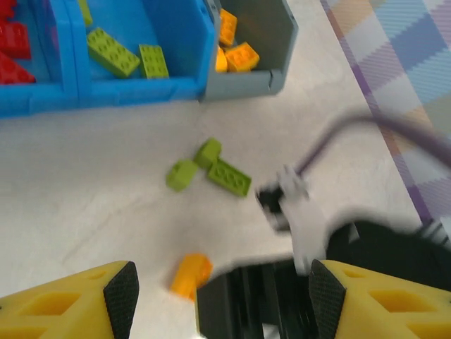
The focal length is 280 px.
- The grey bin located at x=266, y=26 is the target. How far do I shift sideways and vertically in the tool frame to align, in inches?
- Right: 3 in / up: 3 in
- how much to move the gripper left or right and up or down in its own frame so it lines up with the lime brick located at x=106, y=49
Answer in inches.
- Left: 6 in / up: 2 in
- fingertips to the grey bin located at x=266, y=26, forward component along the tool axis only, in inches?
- 17 in
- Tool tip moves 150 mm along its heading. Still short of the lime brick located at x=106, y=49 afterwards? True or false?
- True
